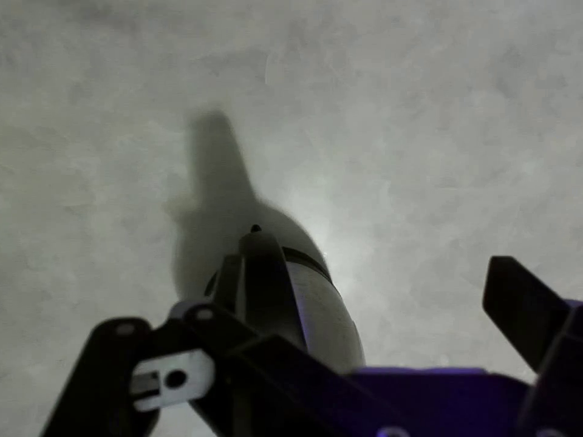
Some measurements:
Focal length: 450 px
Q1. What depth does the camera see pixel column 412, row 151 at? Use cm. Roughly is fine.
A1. Around 50cm

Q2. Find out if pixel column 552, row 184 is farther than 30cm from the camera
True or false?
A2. True

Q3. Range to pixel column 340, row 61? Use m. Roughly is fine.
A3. Around 0.46m

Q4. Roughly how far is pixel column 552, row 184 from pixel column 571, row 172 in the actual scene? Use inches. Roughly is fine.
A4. Around 1in

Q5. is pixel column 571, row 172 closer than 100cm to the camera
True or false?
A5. True

